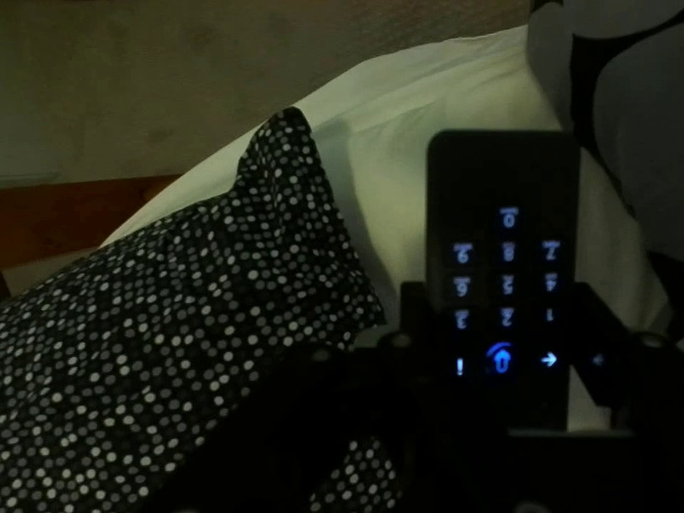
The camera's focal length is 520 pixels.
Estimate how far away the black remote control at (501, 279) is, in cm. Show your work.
Physical size: about 4.2 cm
Endpoints: (426, 277), (572, 281)
Apparent size = sqrt((572 - 426)^2 + (281 - 277)^2) = 146 px
Depth = focal length * physical size / apparent size = 520 * 4.2 / 146 = 15.0 cm
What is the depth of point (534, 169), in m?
0.147
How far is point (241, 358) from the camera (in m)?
0.263
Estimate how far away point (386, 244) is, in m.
0.358
